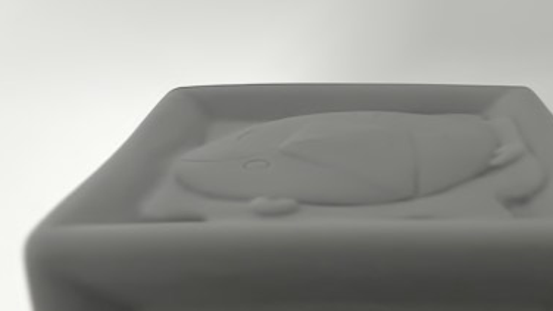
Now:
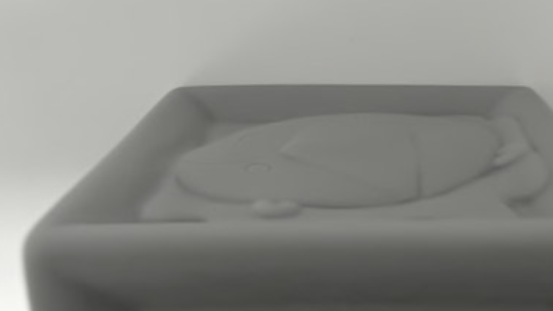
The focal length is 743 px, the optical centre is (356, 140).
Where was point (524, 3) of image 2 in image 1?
out of view
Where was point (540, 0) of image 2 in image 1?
out of view
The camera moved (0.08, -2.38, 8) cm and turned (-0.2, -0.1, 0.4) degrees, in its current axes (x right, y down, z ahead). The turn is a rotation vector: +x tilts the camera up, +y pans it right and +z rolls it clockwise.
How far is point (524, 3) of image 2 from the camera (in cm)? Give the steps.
Match in image 1: out of view, so can't triangulate
Depth ≈ 10.8 cm
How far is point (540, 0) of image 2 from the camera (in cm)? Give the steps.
Match in image 1: out of view, so can't triangulate
Depth ≈ 10.7 cm
